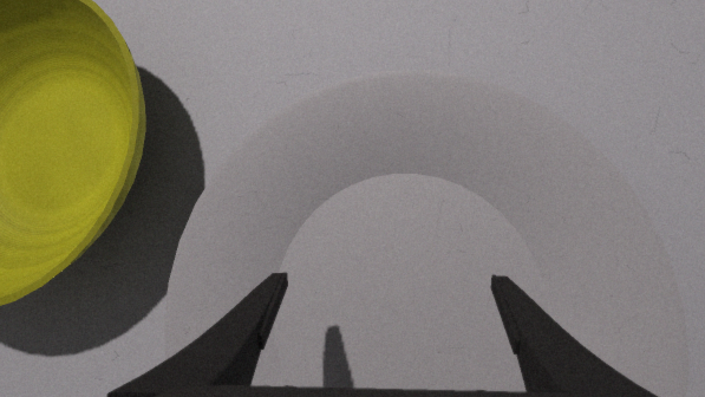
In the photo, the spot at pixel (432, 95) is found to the right of the gripper.
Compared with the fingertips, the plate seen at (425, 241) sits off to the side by 15 mm right.
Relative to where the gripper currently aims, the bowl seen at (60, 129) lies 167 mm left and 30 mm up.
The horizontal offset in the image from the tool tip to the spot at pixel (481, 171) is 37 mm right.
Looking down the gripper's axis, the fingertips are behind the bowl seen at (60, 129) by 77 mm.
